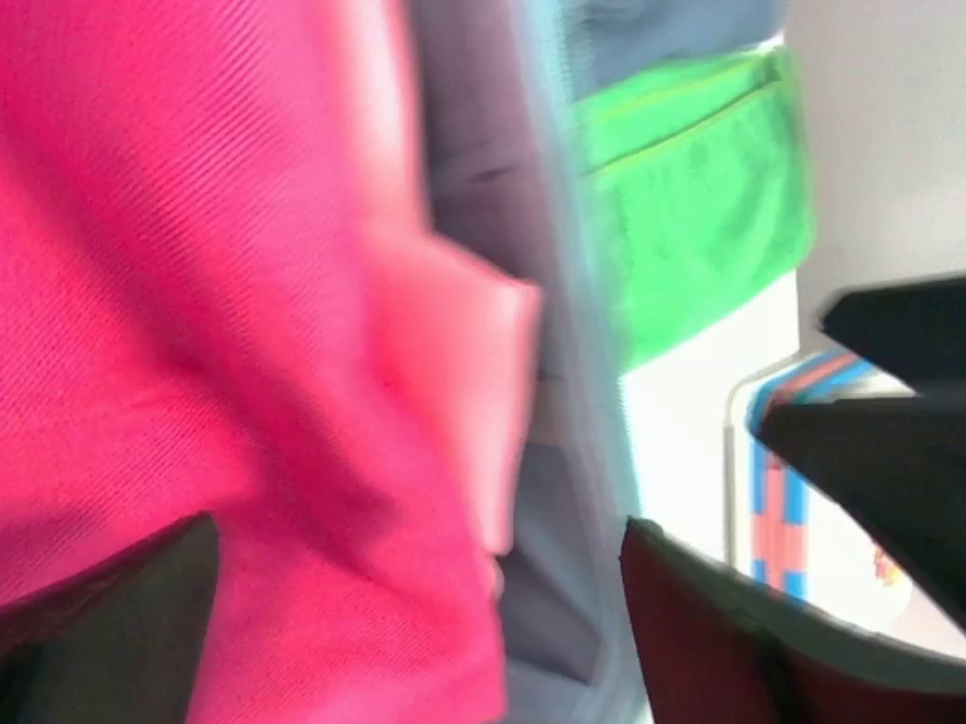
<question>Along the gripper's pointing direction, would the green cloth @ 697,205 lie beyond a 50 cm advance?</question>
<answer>no</answer>
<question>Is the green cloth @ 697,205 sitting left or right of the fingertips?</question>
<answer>right</answer>
